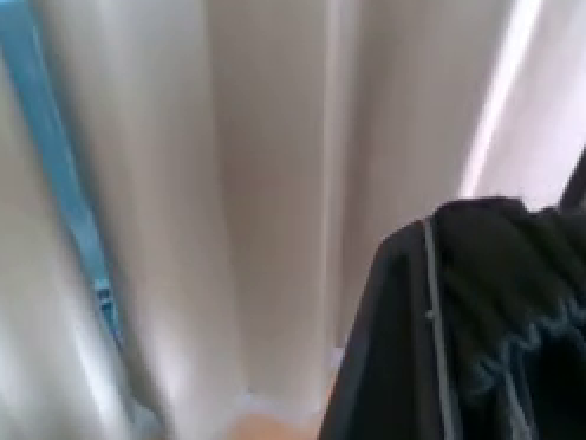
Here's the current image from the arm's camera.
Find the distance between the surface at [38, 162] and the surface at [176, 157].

12.8cm

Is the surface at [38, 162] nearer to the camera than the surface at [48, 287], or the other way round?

the surface at [38, 162]

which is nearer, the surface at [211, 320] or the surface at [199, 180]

the surface at [199, 180]

